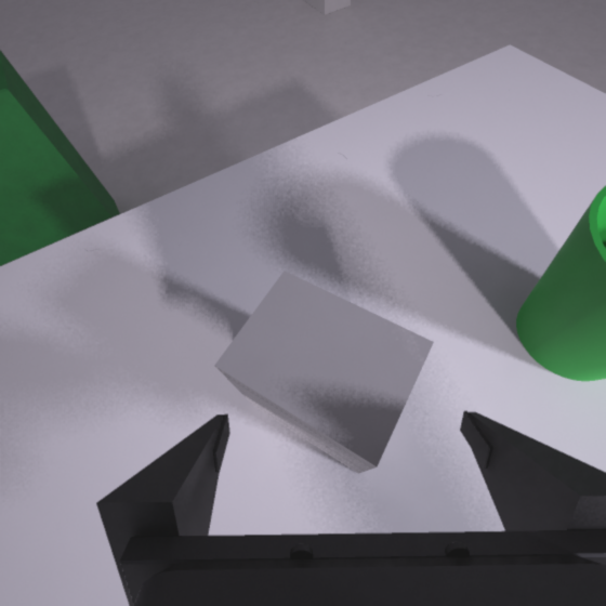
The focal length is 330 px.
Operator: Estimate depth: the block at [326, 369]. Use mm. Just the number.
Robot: 127
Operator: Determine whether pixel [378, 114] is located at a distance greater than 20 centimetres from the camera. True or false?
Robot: true
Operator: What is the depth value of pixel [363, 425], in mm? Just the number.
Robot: 116
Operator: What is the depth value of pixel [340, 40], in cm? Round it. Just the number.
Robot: 193
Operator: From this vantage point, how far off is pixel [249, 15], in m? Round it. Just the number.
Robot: 2.16
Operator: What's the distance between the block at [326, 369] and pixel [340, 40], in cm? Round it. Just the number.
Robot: 238
